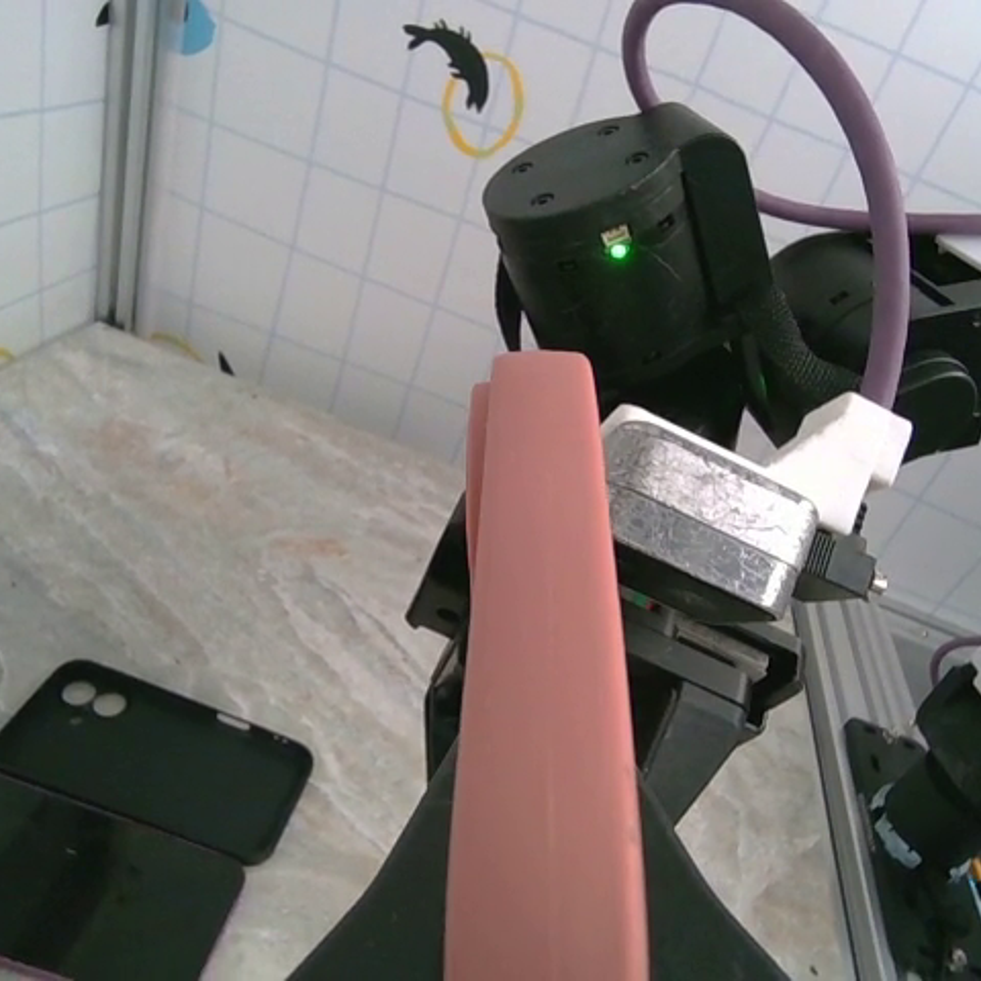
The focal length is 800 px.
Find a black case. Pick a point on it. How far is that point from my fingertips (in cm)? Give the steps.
Where the fingertips would meet: at (536, 770), depth ~ 9.6 cm
Black case: at (150, 761), depth ~ 41.6 cm
Ahead = object depth - fingertip depth = 41.6 - 9.6 = 32.0 cm
Right of the fingertips ~ -19.8 cm
Down from the fingertips ~ 10.7 cm
Total distance = sqrt(ahead**2 + right**2 + down**2) = sqrt(32.0**2 + (-19.8)**2 + 10.7**2) = 39.1 cm
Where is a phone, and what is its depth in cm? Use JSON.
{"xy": [48, 883], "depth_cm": 35.2}
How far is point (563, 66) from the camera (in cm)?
64.0
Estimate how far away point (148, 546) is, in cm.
54.2
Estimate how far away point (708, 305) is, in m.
0.231
